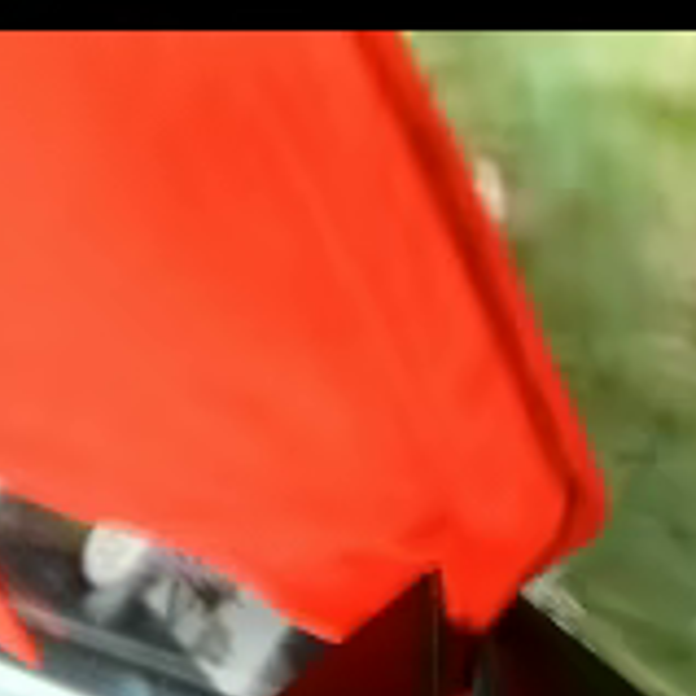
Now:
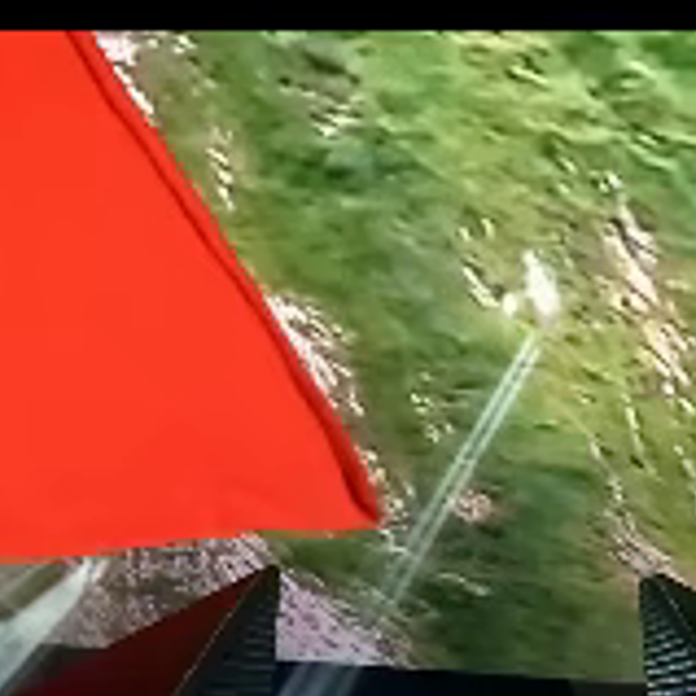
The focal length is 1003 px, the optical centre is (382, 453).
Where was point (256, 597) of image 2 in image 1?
on the gripper
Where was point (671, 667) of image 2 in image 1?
on the gripper
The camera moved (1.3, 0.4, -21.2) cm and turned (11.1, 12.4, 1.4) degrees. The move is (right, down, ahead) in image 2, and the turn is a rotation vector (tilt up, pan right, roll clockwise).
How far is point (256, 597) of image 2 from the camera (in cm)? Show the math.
Match in image 1: it moves with the camera, so can't triangulate
Estimated depth ≈ 15.3 cm
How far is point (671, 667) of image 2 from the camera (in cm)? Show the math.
Match in image 1: it moves with the camera, so can't triangulate
Estimated depth ≈ 15.3 cm
